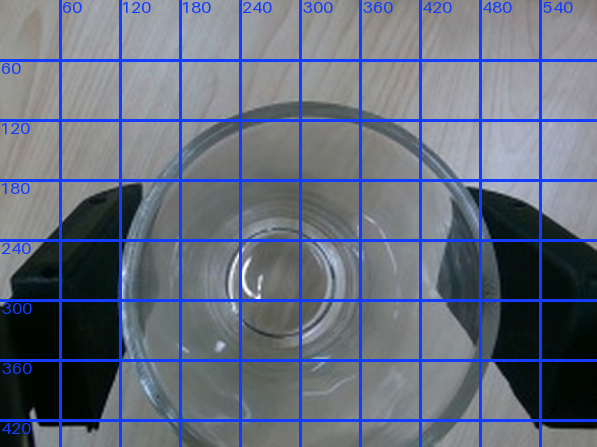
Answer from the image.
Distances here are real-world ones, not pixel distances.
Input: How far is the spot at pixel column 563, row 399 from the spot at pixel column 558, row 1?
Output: 20.8 centimetres
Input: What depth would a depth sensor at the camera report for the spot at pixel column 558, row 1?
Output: 22.8 centimetres
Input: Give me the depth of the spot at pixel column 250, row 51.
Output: 22.3 centimetres
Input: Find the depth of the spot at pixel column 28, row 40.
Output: 22.2 centimetres
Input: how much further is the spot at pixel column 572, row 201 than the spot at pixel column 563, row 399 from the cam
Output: 13.6 centimetres
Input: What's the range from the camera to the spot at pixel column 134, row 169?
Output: 21.5 centimetres
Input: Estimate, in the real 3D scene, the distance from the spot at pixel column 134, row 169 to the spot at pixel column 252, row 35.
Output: 8.1 centimetres
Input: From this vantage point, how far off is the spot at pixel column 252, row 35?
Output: 22.4 centimetres
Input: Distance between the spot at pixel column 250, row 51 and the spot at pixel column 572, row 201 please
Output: 15.2 centimetres
